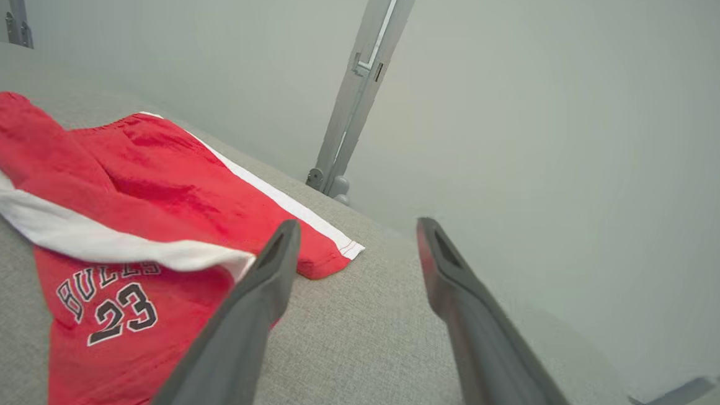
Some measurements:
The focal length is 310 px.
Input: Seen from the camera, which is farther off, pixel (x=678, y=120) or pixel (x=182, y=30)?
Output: Pixel (x=182, y=30).
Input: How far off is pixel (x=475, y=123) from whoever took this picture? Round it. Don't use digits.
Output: Fifty-six centimetres.
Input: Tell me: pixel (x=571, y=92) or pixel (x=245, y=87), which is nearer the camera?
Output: Pixel (x=571, y=92).
